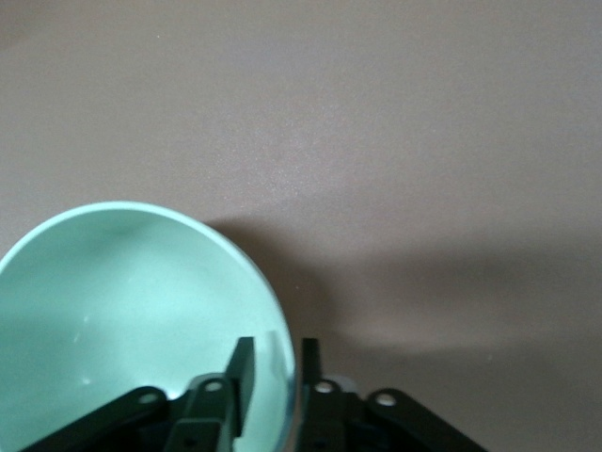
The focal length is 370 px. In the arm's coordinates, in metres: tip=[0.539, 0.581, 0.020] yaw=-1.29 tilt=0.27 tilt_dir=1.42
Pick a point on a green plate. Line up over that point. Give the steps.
Green plate: pixel (126, 296)
Going straight down, the gripper lands at: (279, 360)
Error right in the image ≈ -0.083 m
Error up in the image ≈ 0.026 m
Image right, in the arm's axes = (cos(yaw), sin(yaw)) = (cos(-1.29), sin(-1.29)) = (0.277, -0.961)
Image up, in the arm's axes = (-sin(yaw), cos(yaw)) = (0.961, 0.277)
Move = error right × image right + error up × image up = -0.083 × (0.277, -0.961) + 0.026 × (0.961, 0.277) = (0.002, 0.087) m
Target = tip + move = (0.539, 0.581) + (0.002, 0.087) = (0.541, 0.668) m
Length of the move = √(0.002² + 0.087²) = 0.087 m
Already lined up (within 0.02 m)? 0.087 ≥ 0.02, so no
